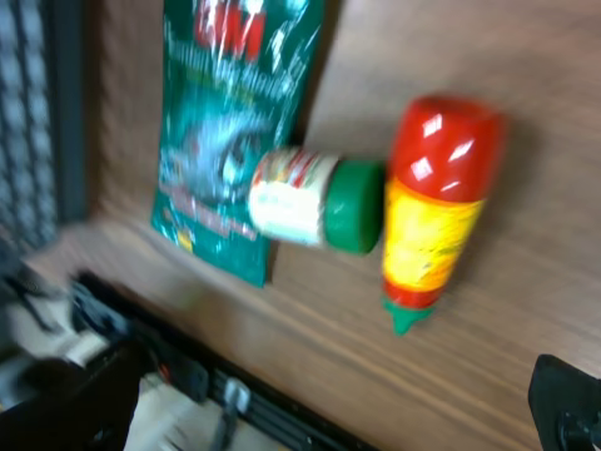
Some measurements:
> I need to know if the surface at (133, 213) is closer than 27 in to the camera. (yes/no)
yes
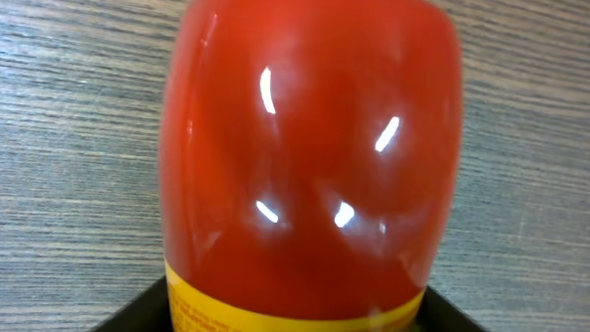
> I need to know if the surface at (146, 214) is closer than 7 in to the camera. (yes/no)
yes
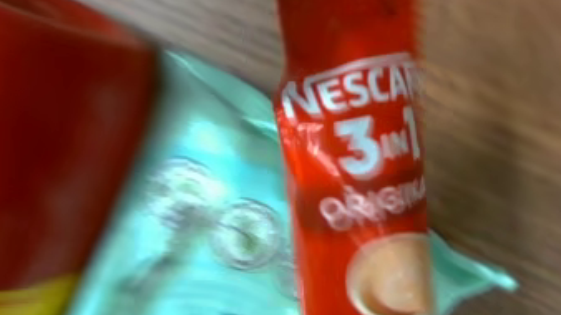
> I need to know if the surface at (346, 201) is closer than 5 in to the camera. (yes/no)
yes
